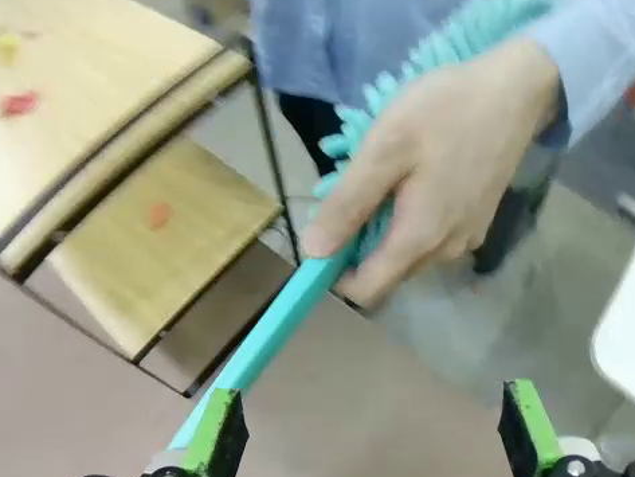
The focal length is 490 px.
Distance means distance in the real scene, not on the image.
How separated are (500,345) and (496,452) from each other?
988 mm

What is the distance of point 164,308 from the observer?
0.42 meters

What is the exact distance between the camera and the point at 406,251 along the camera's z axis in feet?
0.74

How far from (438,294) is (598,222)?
697 millimetres

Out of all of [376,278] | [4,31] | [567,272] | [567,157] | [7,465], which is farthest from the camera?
[567,157]

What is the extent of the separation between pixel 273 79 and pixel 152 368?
479 millimetres

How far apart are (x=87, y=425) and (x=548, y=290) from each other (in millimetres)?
1410

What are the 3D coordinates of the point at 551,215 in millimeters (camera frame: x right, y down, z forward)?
(838, -85, 1601)

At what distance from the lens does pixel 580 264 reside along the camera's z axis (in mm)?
1499

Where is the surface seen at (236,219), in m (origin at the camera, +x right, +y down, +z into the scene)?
(-0.077, -0.018, 0.457)

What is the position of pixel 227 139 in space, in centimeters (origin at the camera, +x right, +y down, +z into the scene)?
(-35.9, -39.4, 187.7)

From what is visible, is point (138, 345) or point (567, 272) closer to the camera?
point (138, 345)

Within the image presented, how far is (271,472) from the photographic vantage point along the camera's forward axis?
19.23 inches

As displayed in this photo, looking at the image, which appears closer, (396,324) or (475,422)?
(475,422)

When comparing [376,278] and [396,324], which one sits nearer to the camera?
[376,278]

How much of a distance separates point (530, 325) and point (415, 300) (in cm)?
38.4

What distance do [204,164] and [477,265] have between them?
3.870 feet

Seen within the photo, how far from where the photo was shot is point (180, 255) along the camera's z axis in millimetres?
442

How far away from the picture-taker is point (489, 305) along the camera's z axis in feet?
4.79

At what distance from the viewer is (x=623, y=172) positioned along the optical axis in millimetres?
1674

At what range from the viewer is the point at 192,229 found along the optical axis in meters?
0.46

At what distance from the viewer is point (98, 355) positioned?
56.6 cm

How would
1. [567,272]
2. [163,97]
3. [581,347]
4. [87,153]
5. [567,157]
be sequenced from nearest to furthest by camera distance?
[87,153] < [163,97] < [581,347] < [567,272] < [567,157]
